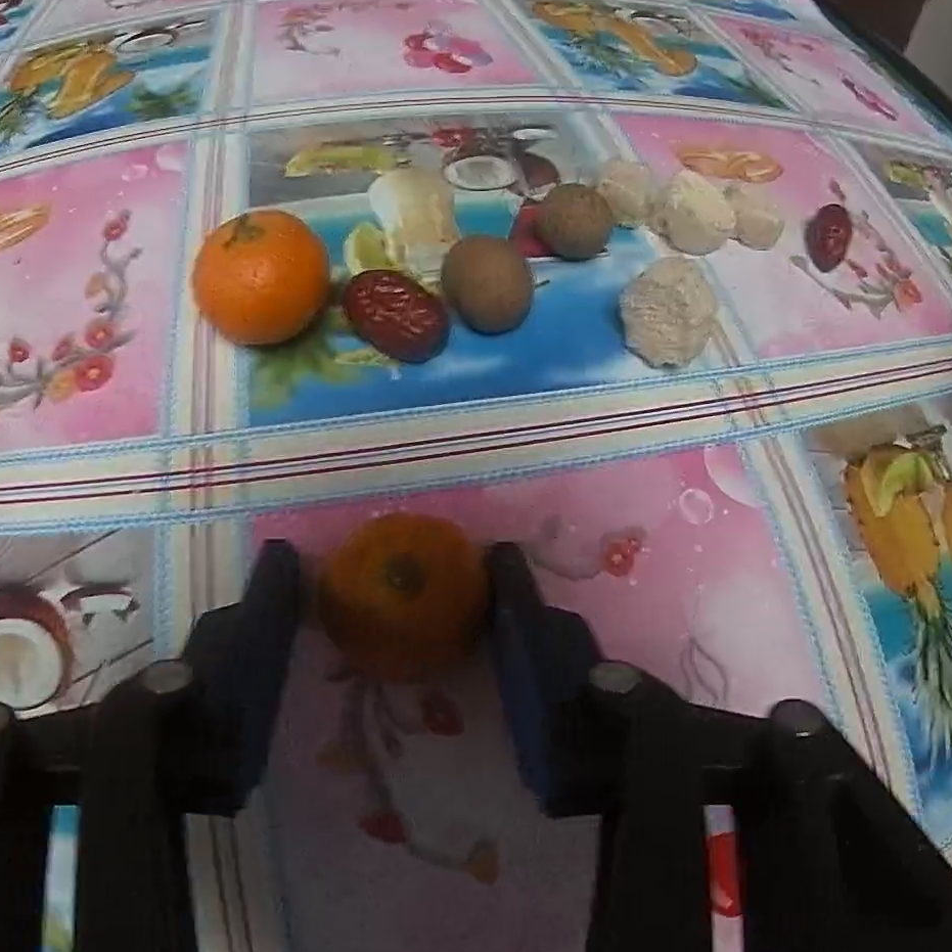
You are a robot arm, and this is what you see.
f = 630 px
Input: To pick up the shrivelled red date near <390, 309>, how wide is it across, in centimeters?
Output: Somewhere near 1.9 cm.
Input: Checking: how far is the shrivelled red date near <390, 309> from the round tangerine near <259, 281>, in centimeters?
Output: 3.2 cm
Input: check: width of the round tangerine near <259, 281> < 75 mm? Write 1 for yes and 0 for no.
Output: 1
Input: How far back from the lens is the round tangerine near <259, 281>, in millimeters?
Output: The round tangerine near <259, 281> sits about 145 mm away.
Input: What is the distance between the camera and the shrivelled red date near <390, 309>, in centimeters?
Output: Estimated at 15.3 cm.
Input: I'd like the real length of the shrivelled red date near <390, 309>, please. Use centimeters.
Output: Probably 2.9 cm.
